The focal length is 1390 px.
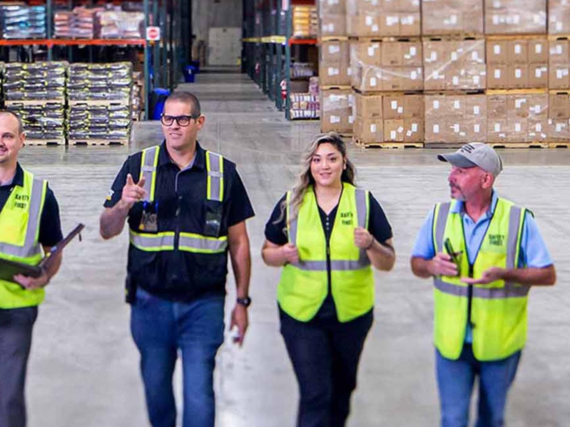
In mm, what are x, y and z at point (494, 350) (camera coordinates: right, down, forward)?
(711, 469, 4842)

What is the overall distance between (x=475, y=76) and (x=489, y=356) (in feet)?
52.0

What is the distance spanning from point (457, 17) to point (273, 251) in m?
15.5

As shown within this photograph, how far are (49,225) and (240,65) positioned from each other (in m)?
57.1

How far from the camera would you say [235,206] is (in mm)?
5078

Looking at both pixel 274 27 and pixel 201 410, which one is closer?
pixel 201 410

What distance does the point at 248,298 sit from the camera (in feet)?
16.6

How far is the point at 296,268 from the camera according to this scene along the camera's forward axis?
513 centimetres

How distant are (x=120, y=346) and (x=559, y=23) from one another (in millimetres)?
13671

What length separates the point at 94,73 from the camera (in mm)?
21162

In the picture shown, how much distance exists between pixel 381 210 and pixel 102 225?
99 cm

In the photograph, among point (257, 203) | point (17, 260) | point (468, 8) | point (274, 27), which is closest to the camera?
point (17, 260)

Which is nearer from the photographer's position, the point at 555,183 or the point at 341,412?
the point at 341,412

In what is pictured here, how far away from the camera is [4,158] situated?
4.94m

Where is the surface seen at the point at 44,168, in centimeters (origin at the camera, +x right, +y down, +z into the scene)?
(-307, -57, 1761)

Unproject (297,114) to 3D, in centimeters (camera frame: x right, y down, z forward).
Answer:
(23, -186, 2646)

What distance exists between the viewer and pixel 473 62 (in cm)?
2030

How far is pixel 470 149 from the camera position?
499 centimetres

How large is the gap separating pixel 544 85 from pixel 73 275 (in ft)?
38.6

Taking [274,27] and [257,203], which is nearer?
[257,203]

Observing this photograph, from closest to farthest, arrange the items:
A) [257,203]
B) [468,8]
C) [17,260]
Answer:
[17,260] → [257,203] → [468,8]

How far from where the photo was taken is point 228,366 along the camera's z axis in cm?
751

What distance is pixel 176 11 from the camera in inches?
1603
